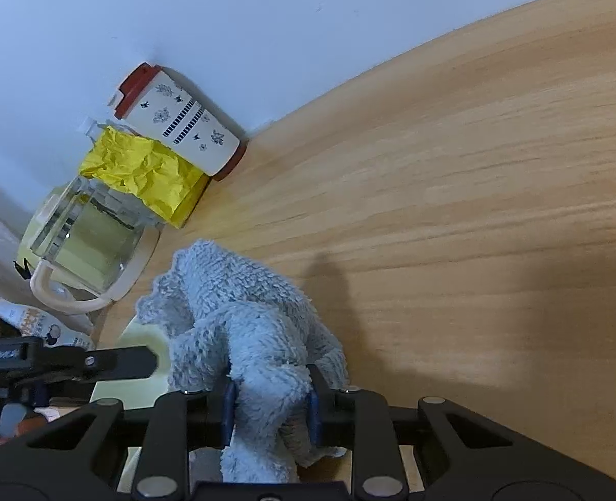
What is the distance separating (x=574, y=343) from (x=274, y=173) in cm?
32.1

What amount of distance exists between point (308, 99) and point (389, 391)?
0.38 m

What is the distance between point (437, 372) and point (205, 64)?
1.445 feet

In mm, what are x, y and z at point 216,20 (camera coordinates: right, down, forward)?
(-93, -261, 364)

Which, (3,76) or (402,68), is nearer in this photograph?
(402,68)

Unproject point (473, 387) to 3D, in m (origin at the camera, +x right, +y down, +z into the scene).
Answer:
(0.062, 0.048, 0.125)

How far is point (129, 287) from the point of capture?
0.56 meters

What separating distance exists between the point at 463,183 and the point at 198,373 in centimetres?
15.7

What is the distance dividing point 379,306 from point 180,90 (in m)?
0.41

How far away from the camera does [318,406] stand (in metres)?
0.09

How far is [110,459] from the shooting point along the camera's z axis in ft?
0.21

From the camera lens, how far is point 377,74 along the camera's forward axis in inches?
13.62

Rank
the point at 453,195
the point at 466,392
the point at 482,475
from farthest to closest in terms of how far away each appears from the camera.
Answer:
the point at 453,195 → the point at 466,392 → the point at 482,475

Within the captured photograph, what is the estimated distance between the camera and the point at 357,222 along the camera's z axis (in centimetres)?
23.6

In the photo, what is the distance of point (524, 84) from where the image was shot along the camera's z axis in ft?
0.62

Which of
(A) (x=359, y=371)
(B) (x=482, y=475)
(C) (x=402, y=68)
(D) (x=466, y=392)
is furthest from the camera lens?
(C) (x=402, y=68)

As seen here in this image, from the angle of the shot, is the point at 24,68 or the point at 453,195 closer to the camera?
the point at 453,195

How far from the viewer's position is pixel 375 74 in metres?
0.35

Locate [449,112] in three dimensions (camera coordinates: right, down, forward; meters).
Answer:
(0.094, -0.092, 0.229)

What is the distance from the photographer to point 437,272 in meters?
0.17

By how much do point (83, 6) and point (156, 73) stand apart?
0.15 meters

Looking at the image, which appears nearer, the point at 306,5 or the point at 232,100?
the point at 306,5

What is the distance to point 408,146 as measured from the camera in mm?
241
